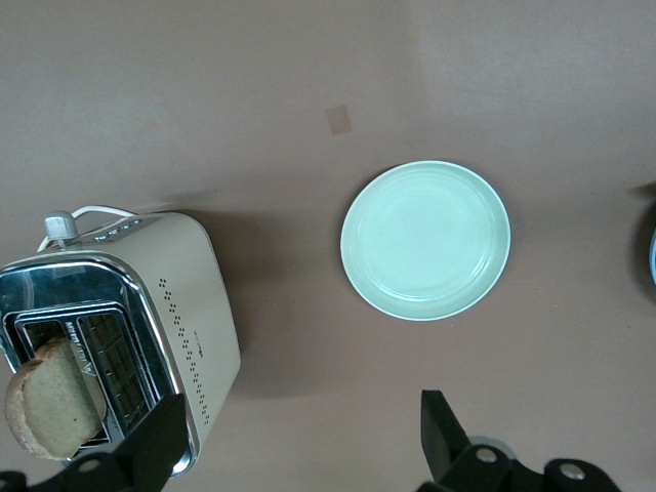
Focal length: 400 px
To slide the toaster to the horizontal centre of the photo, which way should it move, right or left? right
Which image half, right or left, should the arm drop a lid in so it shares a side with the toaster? left
